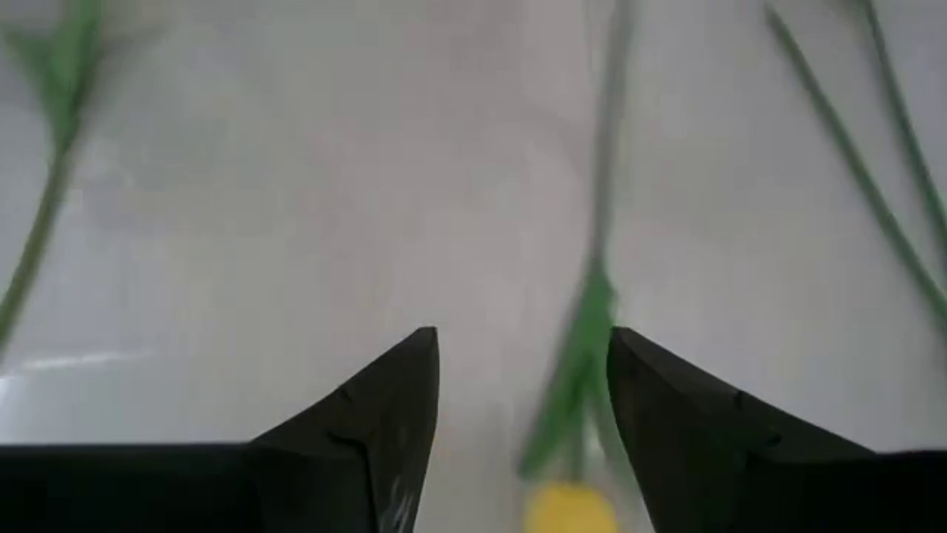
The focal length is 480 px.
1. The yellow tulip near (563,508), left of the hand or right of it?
right
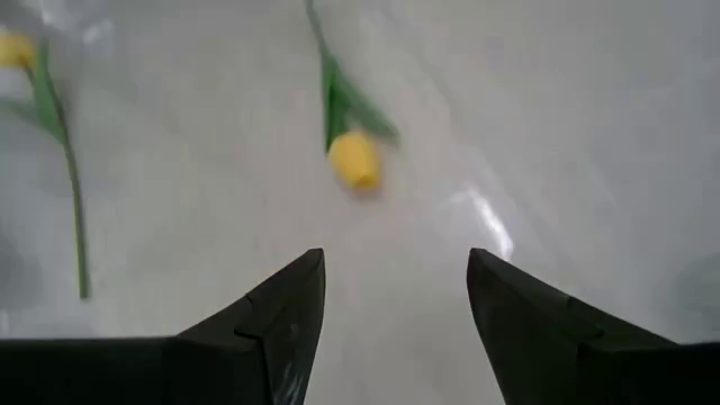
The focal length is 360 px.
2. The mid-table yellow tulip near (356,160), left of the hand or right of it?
left
